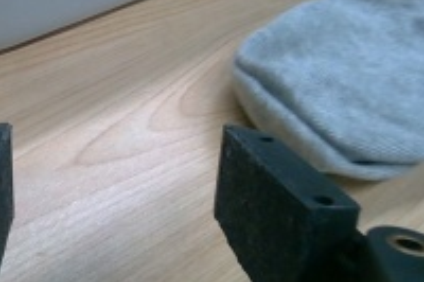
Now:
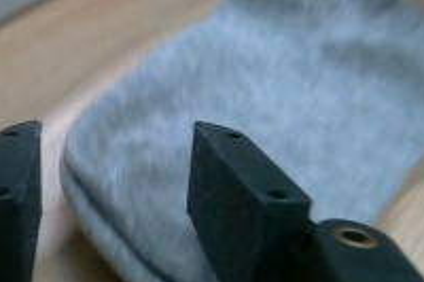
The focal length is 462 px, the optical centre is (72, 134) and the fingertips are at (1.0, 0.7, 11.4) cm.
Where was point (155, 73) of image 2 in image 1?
[291, 25]
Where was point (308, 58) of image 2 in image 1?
[403, 29]
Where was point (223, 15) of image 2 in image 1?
out of view
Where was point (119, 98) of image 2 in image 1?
[267, 37]
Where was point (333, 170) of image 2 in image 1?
out of view
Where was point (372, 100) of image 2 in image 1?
out of view
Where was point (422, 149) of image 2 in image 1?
out of view
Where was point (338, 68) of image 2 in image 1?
out of view
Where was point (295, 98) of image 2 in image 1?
[394, 55]
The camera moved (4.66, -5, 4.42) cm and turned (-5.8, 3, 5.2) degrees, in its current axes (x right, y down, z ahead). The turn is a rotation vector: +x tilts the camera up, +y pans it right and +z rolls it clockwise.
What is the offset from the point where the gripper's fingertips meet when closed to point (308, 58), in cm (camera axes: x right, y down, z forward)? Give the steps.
Same point in image 1: (403, 29)
Lens distortion: small
Without the rotation = (403, 29) rotated by (5.8, -3, -5.2) degrees = (365, -46)
Disparity in y = -46 - 58 = -104 px
Pixels from centre = -46 - 134 = -180 px
Depth = (focal length * move down - pixels from centre * move ahead) / disparity = (462 * (-5) - (-180) * 4.42) / (-104) = (-2310 - (-795.6)) / (-104) = -1514.4 / (-104) = 14.6 cm
Right of the camera = (x - centre x) * depth / focal length = (308 - 72) * 14.6 / 462 = 7.5 cm
Down from the camera = (y - centre y) * depth / focal length = (58 - 134) * 14.6 / 462 = -2.4 cm
Offset = (right, down, depth) - fingertips = (7.5, -2.4, 14.6) - (1.0, 0.7, 11.4) = (6.5, -3.1, 3.2) cm
Between the fingers? no
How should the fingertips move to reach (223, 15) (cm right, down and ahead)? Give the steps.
Same point in image 1: out of view, so can't triangulate
Depth ≈ 16.4 cm
Right of the camera = (x - centre x) * depth / focal length = (223 - 72) * 16.4 / 462 = 5.4 cm
Down from the camera = (y - centre y) * depth / focal length = (15 - 134) * 16.4 / 462 = -4.2 cm
Offset = (right, down, depth) - fingertips = (5.4, -4.2, 16.4) - (1.0, 0.7, 11.4) = (4.4, -4.9, 5.0) cm
Between the fingers? no
